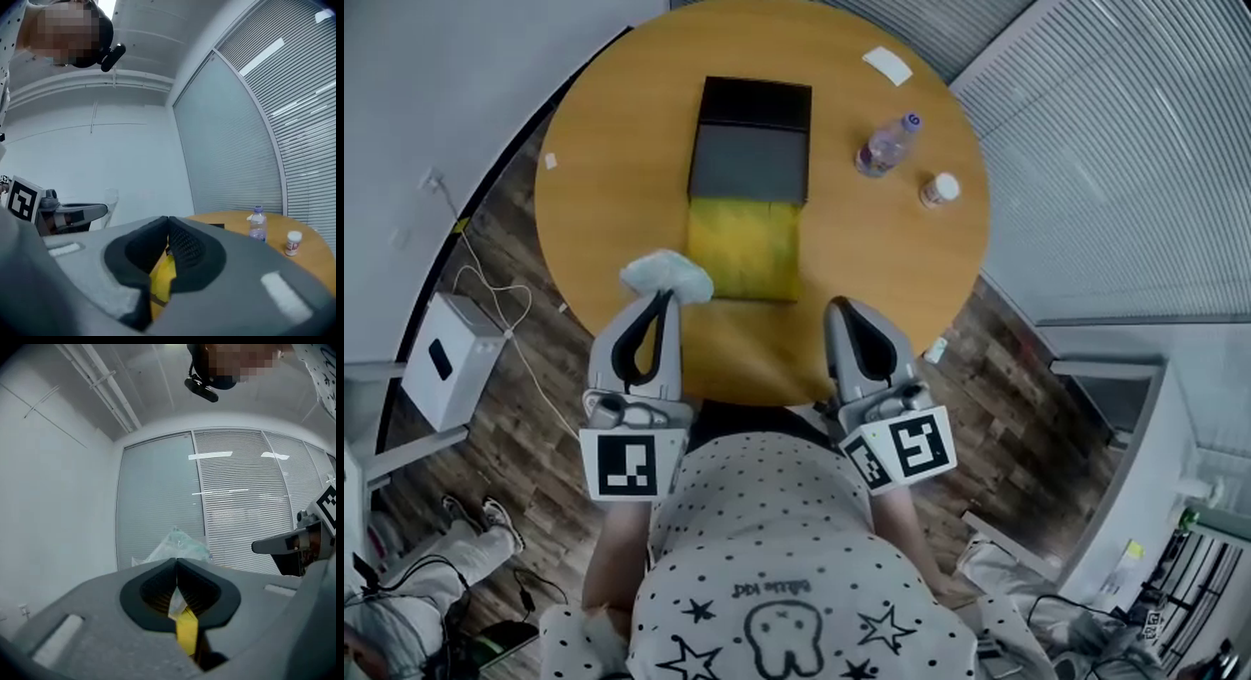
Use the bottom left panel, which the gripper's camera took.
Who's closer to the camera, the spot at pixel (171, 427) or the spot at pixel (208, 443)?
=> The nearer to the camera, of the spot at pixel (171, 427) and the spot at pixel (208, 443), is the spot at pixel (208, 443).
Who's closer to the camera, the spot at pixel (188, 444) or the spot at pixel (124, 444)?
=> The nearer to the camera, of the spot at pixel (188, 444) and the spot at pixel (124, 444), is the spot at pixel (188, 444).
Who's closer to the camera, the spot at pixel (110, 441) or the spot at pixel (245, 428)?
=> The nearer to the camera, of the spot at pixel (110, 441) and the spot at pixel (245, 428), is the spot at pixel (245, 428).
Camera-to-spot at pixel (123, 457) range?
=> In this image, the depth of the spot at pixel (123, 457) is roughly 1.40 m.
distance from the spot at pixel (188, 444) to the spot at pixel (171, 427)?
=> The real-world distance between the spot at pixel (188, 444) and the spot at pixel (171, 427) is approximately 0.50 m.
